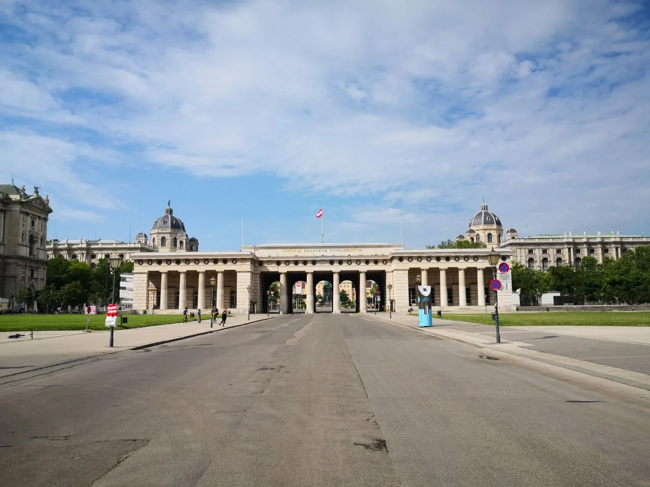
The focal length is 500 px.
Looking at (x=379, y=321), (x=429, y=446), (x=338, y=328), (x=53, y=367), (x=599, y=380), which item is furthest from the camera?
(x=379, y=321)

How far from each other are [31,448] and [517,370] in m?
12.6

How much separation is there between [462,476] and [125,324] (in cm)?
4244

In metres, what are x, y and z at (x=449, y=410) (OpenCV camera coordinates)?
(2.24, 3.00, 9.02)

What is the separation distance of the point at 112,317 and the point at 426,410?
58.2 feet

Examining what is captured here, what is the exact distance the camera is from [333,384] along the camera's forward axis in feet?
39.9

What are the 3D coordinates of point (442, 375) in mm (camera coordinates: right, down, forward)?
(3160, 3557, 13586)

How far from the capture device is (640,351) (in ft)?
58.4

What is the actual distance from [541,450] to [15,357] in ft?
59.4

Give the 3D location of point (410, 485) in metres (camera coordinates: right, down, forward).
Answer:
(0.91, 2.60, 5.39)

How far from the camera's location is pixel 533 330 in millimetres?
30797

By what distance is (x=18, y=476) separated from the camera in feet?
18.7

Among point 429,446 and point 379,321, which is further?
point 379,321

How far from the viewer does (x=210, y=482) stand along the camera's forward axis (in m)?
5.48

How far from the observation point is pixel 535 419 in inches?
331

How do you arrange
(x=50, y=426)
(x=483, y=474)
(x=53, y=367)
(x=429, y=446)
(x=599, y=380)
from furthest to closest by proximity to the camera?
1. (x=53, y=367)
2. (x=599, y=380)
3. (x=50, y=426)
4. (x=429, y=446)
5. (x=483, y=474)

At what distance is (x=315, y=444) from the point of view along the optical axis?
6945mm

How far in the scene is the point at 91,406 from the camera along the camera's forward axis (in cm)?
959

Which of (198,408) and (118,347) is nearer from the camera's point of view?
(198,408)

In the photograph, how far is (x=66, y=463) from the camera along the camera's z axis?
6.16 meters

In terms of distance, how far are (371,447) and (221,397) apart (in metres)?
4.58

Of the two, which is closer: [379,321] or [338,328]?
[338,328]

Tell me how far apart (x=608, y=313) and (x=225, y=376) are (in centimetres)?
6204
